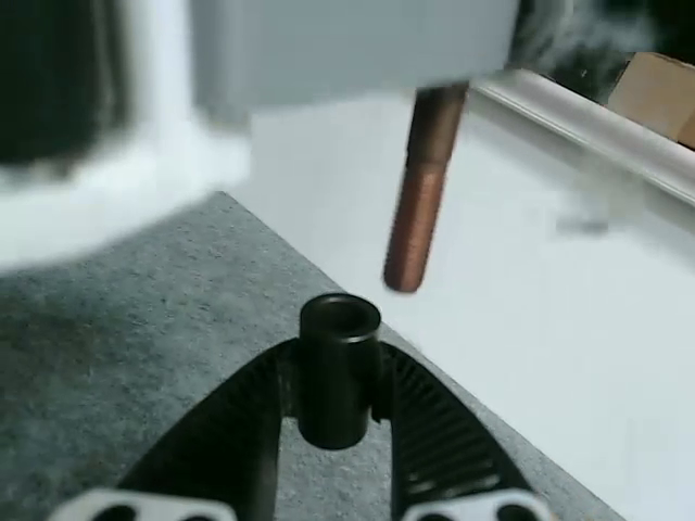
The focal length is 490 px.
the black sleeve seen at [339, 370] depth from viewpoint:
0.113 m
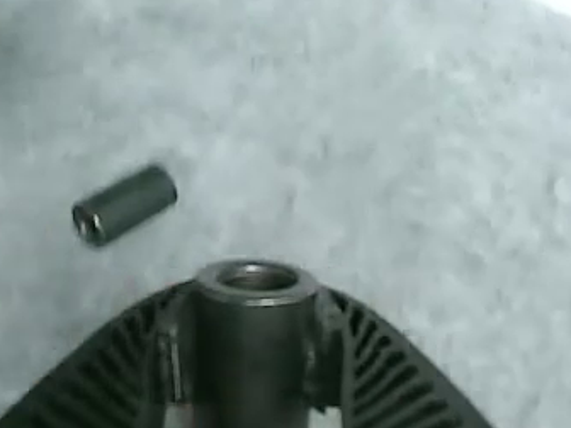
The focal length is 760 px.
the dark sleeve seen at [245, 406] depth from viewpoint:
0.117 m
